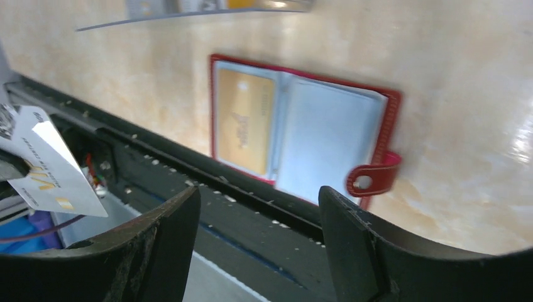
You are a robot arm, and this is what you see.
> To bring the white credit card at [54, 189] to the gold card at [245, 94], is the motion to the right or to the left in the image?
right
> Should the white credit card at [54, 189] go down or up in the frame in order to reach the gold card at [245, 94]?
up
